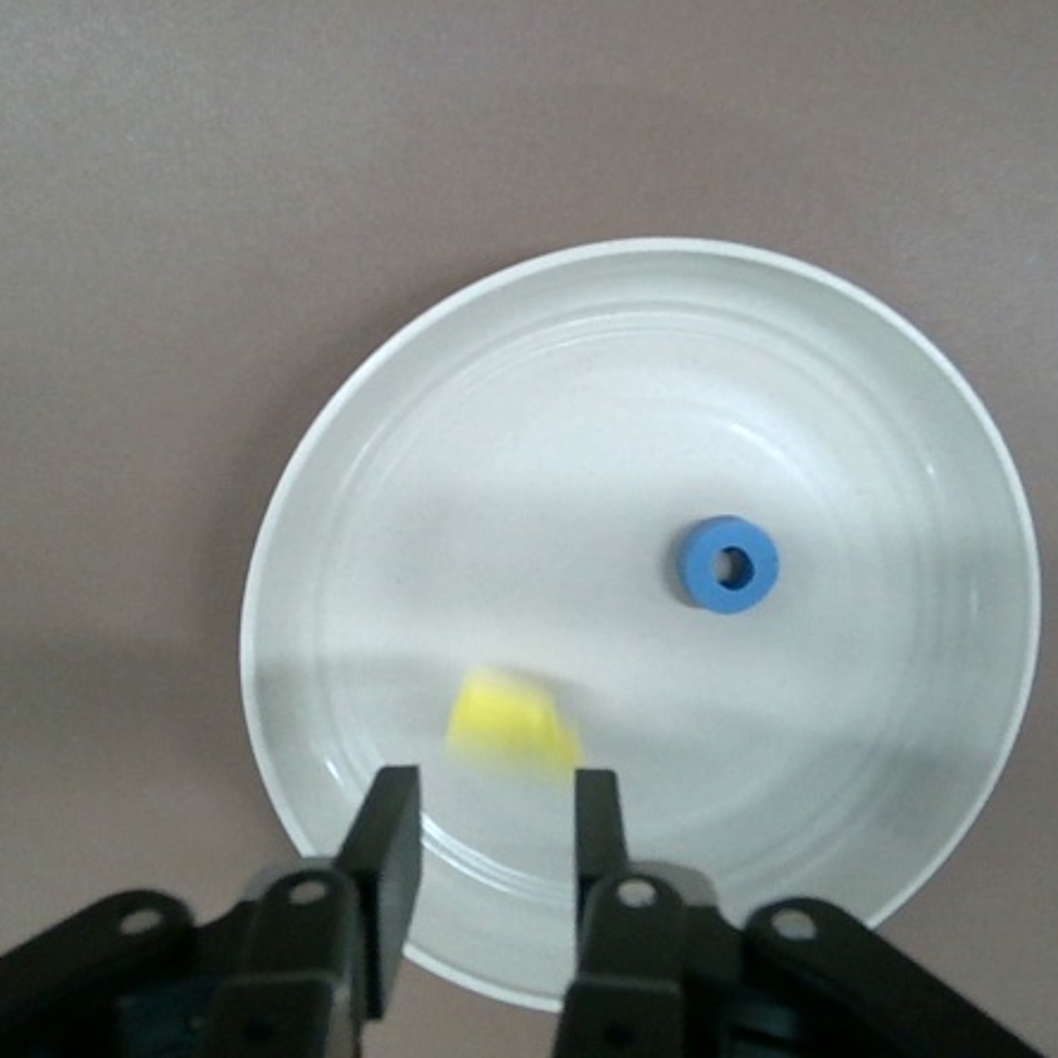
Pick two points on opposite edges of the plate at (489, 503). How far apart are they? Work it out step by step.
Real size ≈ 19.6 cm
Edges: (247, 713), (1025, 503)
Apparent size = √((1025 - 247)² + (713 - 503)²) = 806 px
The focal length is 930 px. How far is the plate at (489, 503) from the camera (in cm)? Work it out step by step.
Depth = focal length · real size / apparent size = 930 · 19.6 / 806 = 22.6 cm
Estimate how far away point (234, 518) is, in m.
0.23
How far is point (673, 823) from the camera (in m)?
0.26
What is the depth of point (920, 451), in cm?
23.5
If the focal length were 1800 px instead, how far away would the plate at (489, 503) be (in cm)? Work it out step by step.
Depth = focal length · real size / apparent size = 1800 · 19.6 / 806 = 43.8 cm
